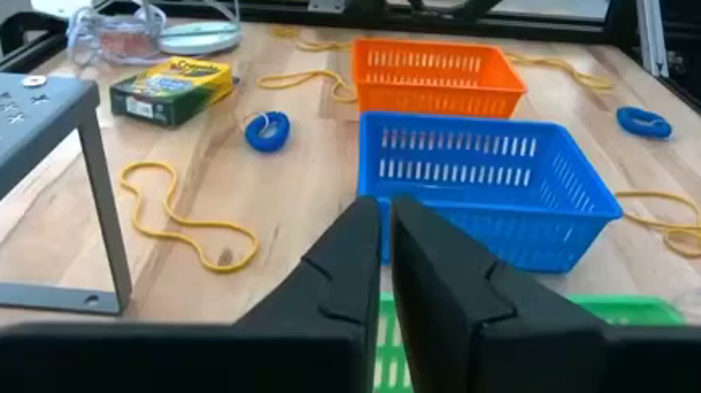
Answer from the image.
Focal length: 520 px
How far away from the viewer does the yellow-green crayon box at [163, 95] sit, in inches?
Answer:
18.3
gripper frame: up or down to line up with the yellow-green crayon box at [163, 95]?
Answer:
down
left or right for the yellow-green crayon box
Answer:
left
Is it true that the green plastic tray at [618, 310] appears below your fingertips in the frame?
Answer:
yes
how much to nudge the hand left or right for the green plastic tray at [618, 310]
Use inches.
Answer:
right by 4.7
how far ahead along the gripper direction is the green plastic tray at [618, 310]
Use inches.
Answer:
3.9
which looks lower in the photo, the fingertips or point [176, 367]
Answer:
point [176, 367]
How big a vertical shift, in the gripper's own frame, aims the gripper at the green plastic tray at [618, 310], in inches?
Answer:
down by 4.2
